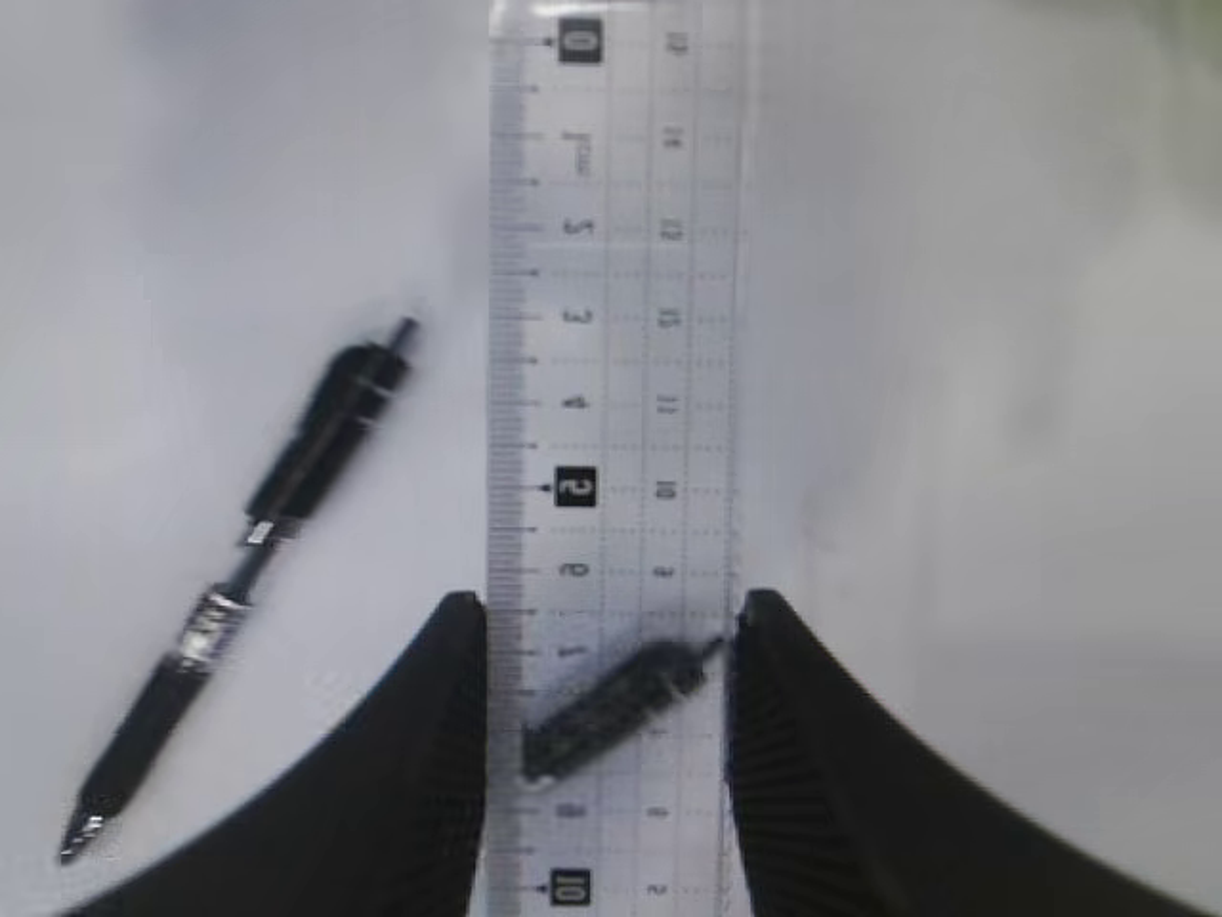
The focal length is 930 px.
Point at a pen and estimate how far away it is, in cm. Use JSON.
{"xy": [251, 575], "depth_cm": 21.5}
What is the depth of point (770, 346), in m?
0.230
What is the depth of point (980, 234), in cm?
23.3
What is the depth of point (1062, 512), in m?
0.240
